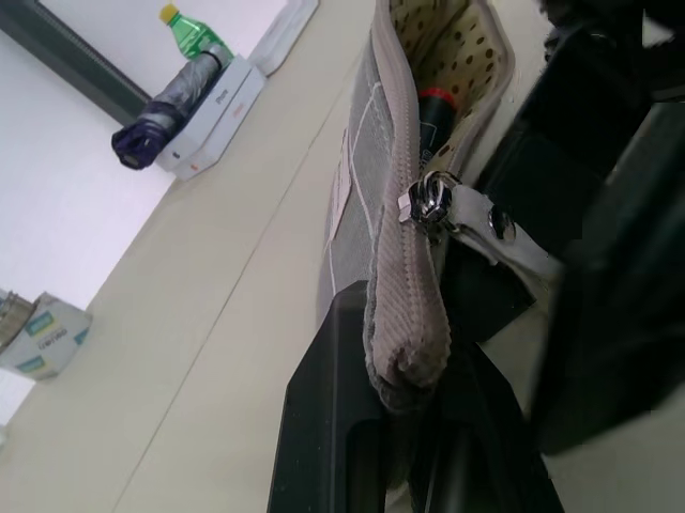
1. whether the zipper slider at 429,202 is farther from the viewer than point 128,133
Nope.
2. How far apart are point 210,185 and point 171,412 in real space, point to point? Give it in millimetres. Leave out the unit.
307
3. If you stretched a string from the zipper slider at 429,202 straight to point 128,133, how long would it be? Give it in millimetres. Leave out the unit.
545
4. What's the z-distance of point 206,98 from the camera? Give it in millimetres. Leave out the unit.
555
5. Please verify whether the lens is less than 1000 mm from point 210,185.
Yep.
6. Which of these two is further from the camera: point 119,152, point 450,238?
point 119,152
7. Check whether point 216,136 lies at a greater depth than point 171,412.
Yep.
